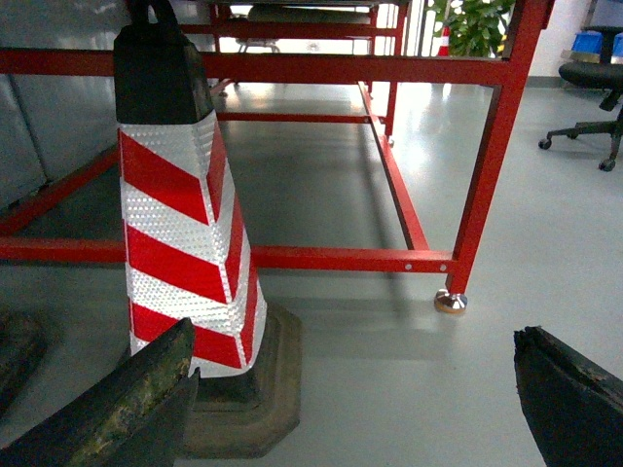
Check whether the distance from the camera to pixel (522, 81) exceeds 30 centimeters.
Yes.
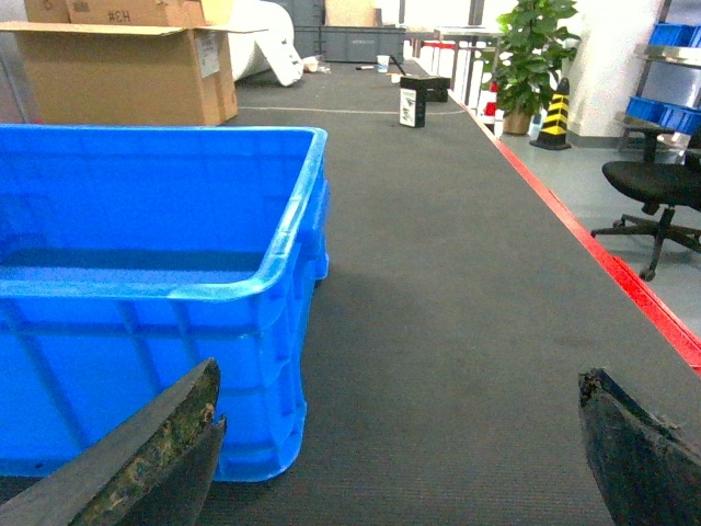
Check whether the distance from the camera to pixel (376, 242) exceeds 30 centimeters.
Yes.
